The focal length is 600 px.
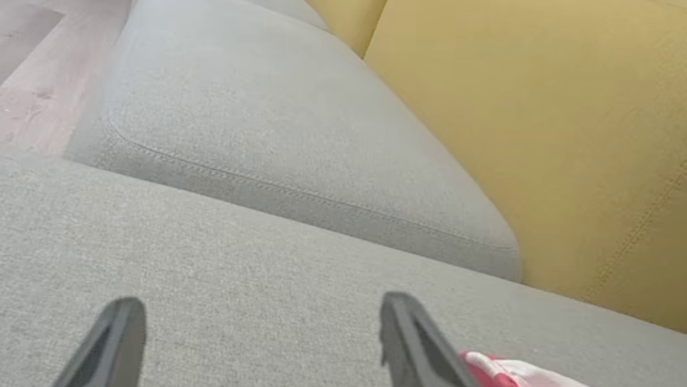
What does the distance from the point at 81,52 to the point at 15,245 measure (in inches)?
69.92

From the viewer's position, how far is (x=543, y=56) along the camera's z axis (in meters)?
0.959

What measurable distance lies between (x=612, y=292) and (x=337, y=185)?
1.172 ft

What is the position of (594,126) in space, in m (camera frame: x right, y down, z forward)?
(0.310, -0.081, 0.814)

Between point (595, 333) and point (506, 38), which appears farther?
point (506, 38)

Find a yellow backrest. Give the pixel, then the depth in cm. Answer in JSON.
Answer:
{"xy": [640, 114], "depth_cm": 75.5}

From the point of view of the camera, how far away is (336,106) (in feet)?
2.896

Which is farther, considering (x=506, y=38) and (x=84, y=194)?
(x=506, y=38)

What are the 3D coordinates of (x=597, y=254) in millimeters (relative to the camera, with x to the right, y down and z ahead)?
(300, 75, 758)

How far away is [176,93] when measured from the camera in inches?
27.66

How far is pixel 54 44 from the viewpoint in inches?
72.79

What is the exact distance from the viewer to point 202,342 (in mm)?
290

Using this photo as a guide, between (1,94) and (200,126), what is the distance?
3.199 feet

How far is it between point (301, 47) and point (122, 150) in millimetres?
644

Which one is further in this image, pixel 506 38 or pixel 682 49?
pixel 506 38

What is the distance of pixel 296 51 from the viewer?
3.744 feet

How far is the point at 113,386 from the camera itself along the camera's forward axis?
7.8cm

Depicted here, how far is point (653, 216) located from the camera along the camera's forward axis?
2.373 ft
